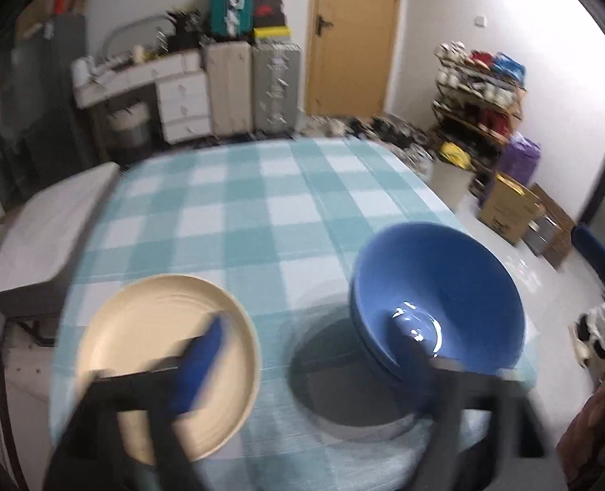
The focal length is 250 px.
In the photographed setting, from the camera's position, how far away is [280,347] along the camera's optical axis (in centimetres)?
23.5

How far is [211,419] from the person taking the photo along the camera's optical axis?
16.7 centimetres

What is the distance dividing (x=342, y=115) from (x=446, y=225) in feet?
7.477

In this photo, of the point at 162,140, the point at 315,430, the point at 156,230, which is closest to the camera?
the point at 315,430

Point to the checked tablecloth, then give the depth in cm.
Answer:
(265, 207), 39.8 cm

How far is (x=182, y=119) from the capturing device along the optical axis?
55.85 inches

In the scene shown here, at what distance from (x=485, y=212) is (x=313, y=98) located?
1.797 metres

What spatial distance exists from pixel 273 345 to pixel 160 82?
1755 mm

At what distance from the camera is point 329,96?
6.823ft

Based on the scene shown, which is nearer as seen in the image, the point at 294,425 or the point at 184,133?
the point at 294,425

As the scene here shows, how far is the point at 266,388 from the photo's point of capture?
8.03 inches

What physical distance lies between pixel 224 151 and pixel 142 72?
1337 mm

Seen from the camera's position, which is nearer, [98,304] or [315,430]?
[315,430]

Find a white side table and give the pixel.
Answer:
(44, 231)

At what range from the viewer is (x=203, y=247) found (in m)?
0.328

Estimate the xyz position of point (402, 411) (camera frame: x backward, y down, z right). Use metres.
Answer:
(-0.186, 0.163, 0.098)

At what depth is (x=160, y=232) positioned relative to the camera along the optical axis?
1.129 feet

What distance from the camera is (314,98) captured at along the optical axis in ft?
6.758

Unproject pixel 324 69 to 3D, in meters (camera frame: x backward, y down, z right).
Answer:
(-1.857, -1.640, 0.198)

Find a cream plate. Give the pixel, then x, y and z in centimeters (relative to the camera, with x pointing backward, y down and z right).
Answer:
(161, 351), at (-20.9, 10.9, -14.7)
